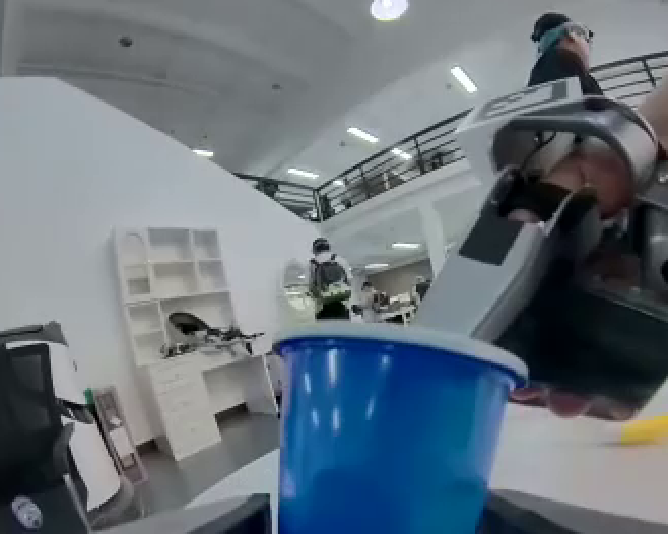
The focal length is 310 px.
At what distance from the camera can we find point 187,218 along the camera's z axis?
295.4cm

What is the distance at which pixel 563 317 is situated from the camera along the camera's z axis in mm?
91

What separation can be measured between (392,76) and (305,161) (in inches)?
117.71

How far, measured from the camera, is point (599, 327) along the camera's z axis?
8.7 centimetres

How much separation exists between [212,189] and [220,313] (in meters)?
1.315

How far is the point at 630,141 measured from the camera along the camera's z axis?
84 mm

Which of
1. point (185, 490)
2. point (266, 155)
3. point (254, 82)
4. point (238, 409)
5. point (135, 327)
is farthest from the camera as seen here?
point (266, 155)

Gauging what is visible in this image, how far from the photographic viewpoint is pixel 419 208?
4946 mm

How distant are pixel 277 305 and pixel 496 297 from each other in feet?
11.284

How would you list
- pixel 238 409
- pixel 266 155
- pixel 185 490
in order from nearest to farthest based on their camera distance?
1. pixel 185 490
2. pixel 238 409
3. pixel 266 155

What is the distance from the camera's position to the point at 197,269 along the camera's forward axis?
275.0cm

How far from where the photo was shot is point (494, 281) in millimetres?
92

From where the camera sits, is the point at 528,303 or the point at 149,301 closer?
the point at 528,303

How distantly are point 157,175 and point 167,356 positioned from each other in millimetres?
1726

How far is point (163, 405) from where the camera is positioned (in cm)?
188.9

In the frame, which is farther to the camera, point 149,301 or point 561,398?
point 149,301

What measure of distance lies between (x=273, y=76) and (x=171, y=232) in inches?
174.24

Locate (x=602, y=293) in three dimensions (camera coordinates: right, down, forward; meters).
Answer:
(0.098, 0.004, 0.089)

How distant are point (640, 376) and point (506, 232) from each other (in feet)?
0.257

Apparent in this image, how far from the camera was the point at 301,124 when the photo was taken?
6.766 m

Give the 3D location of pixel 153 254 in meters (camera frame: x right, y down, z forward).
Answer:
(-1.548, -0.162, 2.552)

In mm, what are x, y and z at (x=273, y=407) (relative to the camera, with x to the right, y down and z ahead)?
(-568, 1207, 2500)

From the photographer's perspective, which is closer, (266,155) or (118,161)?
(118,161)
